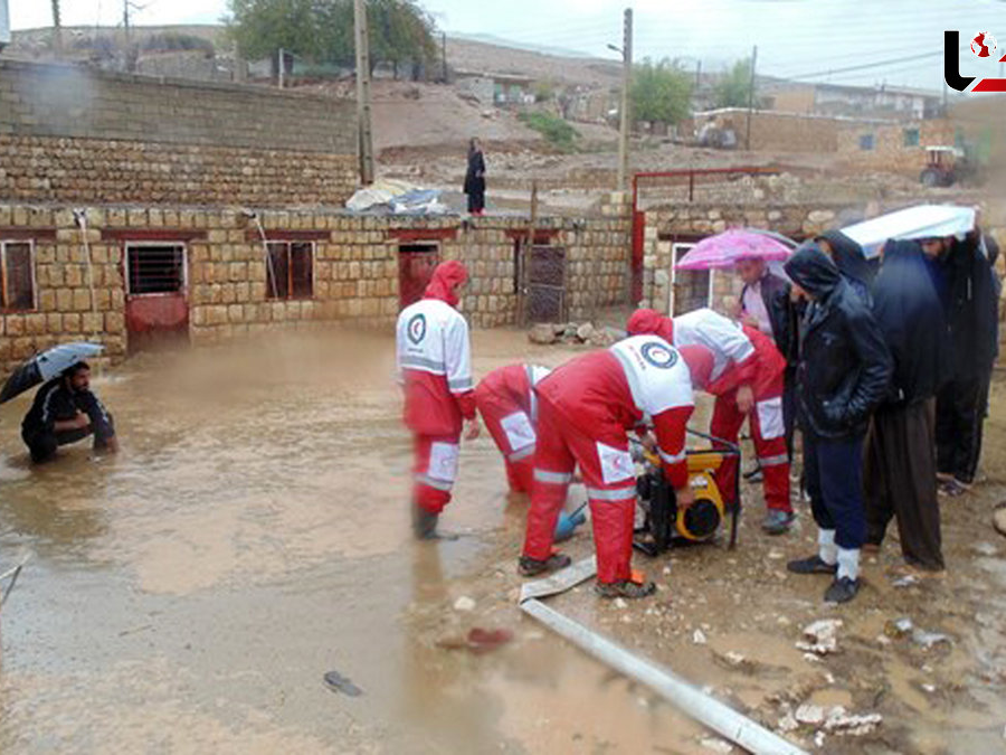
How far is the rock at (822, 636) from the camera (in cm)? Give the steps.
Opposite edges: (796, 644), (837, 644)
Real span ≈ 19.2 cm
Apparent span = 837 − 796 = 41 px
Focal length ≈ 960 px
Distance = focal length × real span ÷ apparent span = 960 × 19.2 ÷ 41 = 449.6 cm
